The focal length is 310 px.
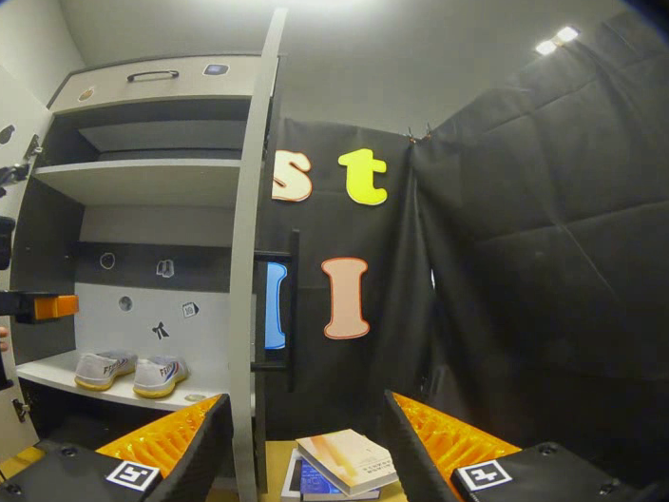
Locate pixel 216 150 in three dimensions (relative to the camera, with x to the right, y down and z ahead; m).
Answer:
(-0.305, -0.306, 0.720)

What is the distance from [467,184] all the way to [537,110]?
37.5cm

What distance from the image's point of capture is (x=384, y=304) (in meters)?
1.120

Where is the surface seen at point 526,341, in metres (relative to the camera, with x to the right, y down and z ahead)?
(0.505, 0.253, 0.642)

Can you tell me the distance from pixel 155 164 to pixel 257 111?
1.151ft

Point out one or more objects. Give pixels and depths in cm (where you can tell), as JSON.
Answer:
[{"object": "books", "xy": [345, 463], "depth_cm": 57.2}, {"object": "wall", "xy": [573, 235]}]

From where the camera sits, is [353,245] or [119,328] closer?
[119,328]

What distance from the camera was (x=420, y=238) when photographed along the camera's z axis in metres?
1.145

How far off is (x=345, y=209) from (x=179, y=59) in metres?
0.812

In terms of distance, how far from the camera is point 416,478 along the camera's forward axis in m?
0.076

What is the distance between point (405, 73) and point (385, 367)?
5.213 ft

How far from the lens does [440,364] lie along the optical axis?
1.018m

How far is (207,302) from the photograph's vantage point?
0.670 metres

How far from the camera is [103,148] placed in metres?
0.611

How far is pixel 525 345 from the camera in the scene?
2.121 ft

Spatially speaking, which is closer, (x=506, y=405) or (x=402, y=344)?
(x=506, y=405)

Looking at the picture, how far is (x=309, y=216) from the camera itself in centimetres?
108.2

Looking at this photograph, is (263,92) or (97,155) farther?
(97,155)
